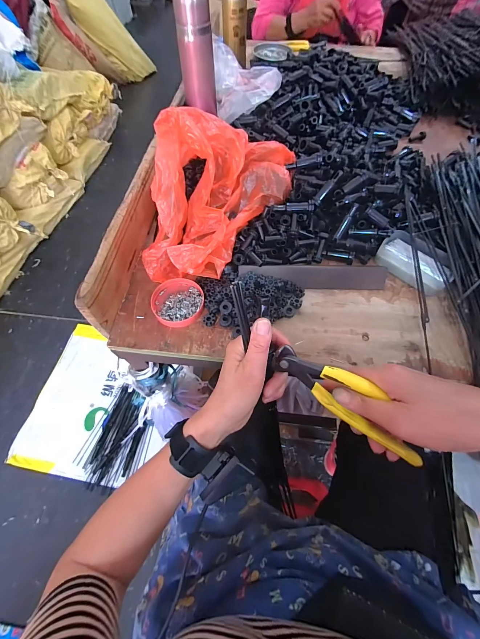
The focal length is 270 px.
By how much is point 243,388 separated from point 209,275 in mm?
231

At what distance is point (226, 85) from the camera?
60.5 cm

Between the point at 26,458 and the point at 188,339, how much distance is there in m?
1.069

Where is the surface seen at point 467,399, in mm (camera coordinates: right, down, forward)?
(171, 60, 204)

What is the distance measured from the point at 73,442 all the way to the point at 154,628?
910 millimetres

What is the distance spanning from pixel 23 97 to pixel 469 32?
1.863 meters

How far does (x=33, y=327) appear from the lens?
1.299 meters

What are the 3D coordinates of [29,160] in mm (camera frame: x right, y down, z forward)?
(-1058, -797, 1363)

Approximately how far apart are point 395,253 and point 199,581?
0.569m

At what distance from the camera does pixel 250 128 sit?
584mm

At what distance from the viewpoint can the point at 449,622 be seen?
32.1 centimetres

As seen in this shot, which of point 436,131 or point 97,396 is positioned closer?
point 436,131

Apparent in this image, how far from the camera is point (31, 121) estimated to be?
4.377 ft

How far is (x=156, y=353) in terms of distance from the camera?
0.405m

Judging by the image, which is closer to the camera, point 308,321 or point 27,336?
point 308,321

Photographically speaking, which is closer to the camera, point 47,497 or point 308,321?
point 308,321

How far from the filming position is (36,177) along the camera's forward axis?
138.7cm

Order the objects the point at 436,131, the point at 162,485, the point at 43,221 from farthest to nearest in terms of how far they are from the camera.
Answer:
the point at 43,221 > the point at 436,131 > the point at 162,485

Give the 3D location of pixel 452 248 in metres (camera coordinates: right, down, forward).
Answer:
(0.343, -0.115, 0.439)

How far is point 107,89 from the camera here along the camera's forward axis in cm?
186.2

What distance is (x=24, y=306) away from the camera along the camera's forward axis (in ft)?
4.559

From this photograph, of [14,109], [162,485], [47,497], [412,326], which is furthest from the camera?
[14,109]

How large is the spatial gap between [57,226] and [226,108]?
1494mm
